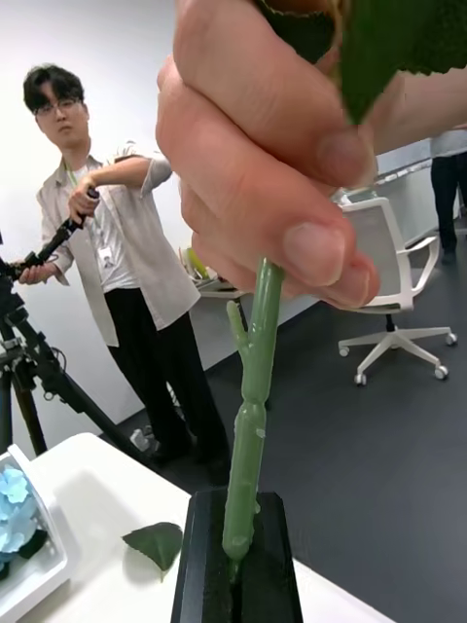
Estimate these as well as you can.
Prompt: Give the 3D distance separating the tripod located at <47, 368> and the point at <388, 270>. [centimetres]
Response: 154.8 centimetres.

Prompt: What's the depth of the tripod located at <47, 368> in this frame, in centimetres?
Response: 97.9 centimetres.

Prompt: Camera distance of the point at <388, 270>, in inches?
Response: 72.4 inches.

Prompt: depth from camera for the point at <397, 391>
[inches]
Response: 75.3 inches.

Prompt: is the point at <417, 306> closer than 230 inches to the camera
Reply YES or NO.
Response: YES.

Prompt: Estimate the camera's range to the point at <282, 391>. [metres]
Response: 2.255 metres.

